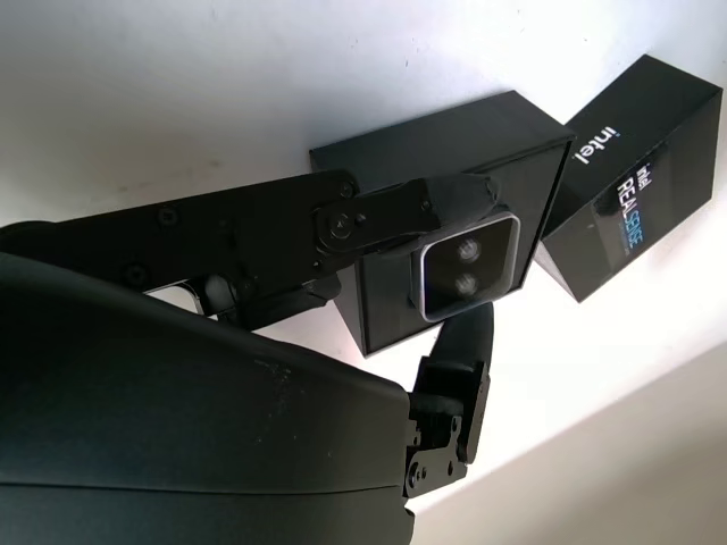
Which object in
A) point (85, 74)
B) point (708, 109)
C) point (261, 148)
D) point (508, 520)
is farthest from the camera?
point (508, 520)

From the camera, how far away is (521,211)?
16.4cm

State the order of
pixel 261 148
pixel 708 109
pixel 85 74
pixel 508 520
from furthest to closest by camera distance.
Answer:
pixel 508 520, pixel 708 109, pixel 261 148, pixel 85 74

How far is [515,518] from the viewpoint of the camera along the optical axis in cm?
70.6

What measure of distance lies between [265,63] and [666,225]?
0.222 meters

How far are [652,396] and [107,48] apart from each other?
907mm

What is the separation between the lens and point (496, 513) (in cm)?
71.1

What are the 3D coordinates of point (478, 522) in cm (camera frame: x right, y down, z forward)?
(16.9, 39.8, 70.8)

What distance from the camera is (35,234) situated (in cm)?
6.3

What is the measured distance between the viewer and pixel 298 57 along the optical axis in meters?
0.129

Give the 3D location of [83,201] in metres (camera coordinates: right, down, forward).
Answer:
(-0.086, -0.021, 0.131)

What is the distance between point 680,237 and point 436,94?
0.963 feet

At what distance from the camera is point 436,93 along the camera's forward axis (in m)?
0.158

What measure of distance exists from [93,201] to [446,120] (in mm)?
116

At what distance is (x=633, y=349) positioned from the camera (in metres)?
0.535

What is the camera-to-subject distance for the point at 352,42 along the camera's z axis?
133 millimetres

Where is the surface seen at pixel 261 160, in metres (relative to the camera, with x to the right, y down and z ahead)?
(-0.037, -0.037, 0.147)

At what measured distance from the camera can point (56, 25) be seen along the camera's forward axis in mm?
100

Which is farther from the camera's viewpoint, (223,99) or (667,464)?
(667,464)

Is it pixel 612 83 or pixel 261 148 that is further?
pixel 612 83

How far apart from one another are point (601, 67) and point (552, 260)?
0.085 metres

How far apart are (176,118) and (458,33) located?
9.3 centimetres

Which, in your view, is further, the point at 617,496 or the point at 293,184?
the point at 617,496
